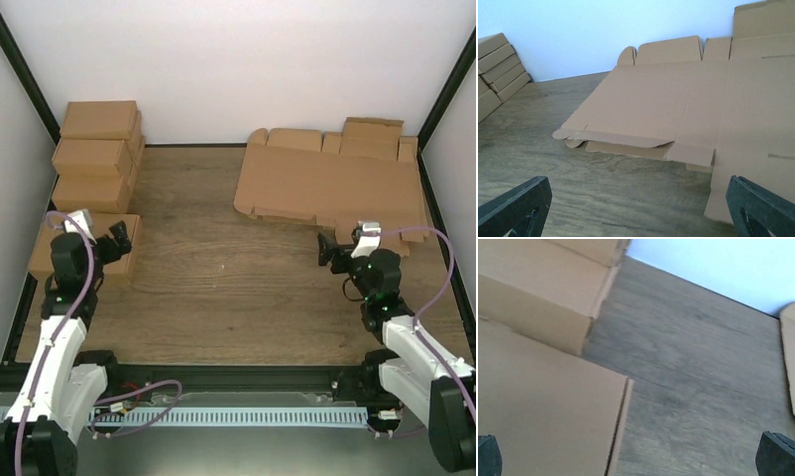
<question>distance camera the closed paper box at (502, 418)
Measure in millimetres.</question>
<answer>206</answer>
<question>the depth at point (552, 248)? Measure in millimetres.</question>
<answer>281</answer>
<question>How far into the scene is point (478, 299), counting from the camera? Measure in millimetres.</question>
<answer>244</answer>
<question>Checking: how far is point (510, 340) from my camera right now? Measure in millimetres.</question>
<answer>248</answer>
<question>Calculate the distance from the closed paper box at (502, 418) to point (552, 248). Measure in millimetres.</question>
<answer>175</answer>
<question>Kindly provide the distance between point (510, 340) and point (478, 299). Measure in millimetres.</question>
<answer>47</answer>
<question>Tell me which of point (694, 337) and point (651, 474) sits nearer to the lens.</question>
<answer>point (651, 474)</answer>
